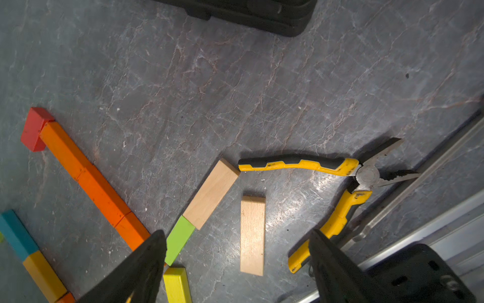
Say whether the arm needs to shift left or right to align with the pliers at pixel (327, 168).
right
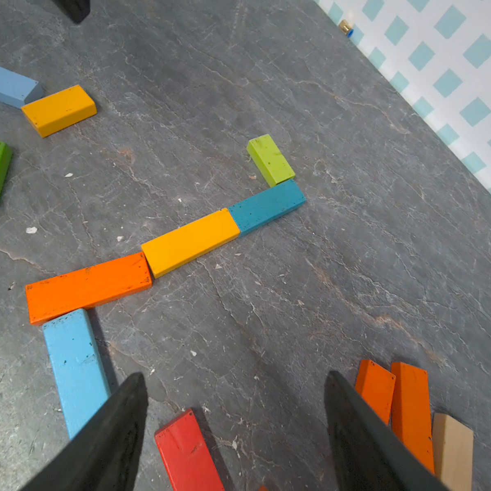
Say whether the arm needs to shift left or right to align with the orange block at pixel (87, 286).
left
